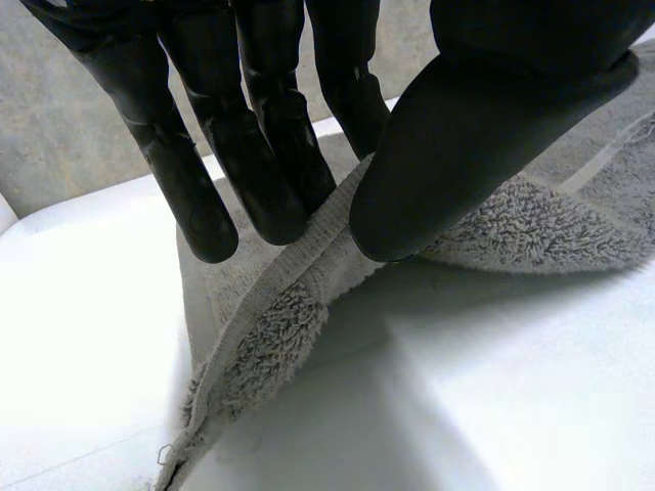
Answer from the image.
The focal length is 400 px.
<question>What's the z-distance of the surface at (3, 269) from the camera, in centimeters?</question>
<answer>41.7 centimetres from the camera.</answer>
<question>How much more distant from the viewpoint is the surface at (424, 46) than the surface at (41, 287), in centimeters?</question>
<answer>About 31.8 centimetres.</answer>
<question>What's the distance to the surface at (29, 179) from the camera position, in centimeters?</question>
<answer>The depth is 59.9 centimetres.</answer>
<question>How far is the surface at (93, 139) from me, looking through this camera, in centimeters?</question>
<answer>Its depth is about 59.9 centimetres.</answer>
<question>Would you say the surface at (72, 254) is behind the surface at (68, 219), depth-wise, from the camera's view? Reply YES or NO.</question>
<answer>NO</answer>
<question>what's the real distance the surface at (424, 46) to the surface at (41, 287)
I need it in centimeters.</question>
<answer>That's roughly 64.4 centimetres.</answer>
